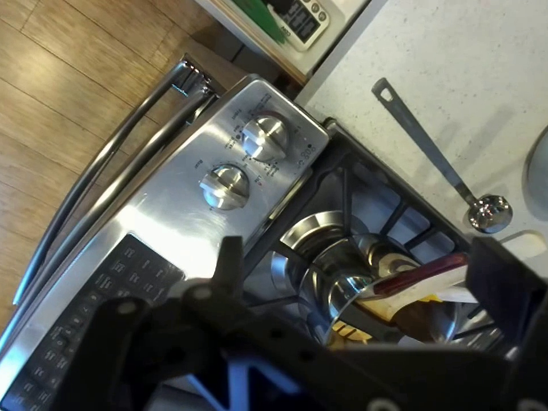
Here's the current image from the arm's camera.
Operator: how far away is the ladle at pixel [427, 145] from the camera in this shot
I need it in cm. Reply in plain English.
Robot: The scene depth at the ladle at pixel [427, 145] is 54.5 cm.
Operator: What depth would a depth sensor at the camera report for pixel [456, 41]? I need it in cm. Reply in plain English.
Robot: The distance between the lens and pixel [456, 41] is 49.5 cm.
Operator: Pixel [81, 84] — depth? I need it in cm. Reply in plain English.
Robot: Judging by eye, pixel [81, 84] is 121.1 cm from the camera.
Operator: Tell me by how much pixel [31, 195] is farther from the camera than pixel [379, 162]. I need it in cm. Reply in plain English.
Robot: The depth of pixel [31, 195] exceeds that of pixel [379, 162] by 79.1 cm.
